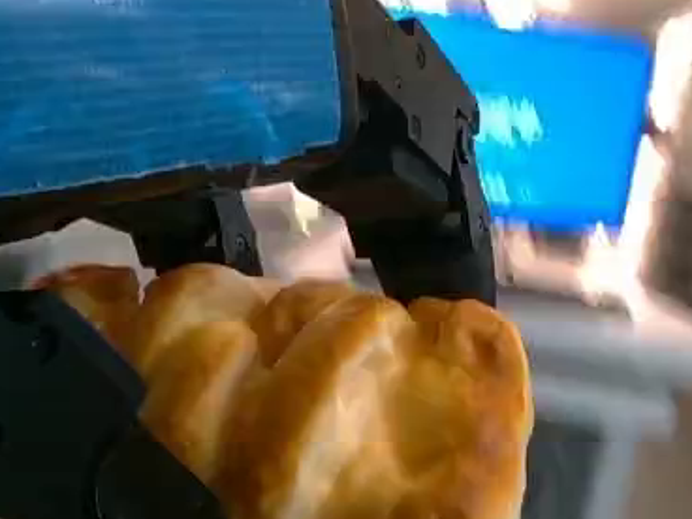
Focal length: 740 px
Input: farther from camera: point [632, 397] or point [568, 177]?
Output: point [568, 177]
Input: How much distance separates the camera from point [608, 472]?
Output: 102.3 cm
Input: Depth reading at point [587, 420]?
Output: 97.5 cm
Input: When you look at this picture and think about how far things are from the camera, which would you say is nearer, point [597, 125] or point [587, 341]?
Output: point [587, 341]
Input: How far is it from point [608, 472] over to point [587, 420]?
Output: 10.7 cm
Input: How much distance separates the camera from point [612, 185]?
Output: 121.8 cm
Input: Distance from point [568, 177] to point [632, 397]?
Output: 40.1 cm
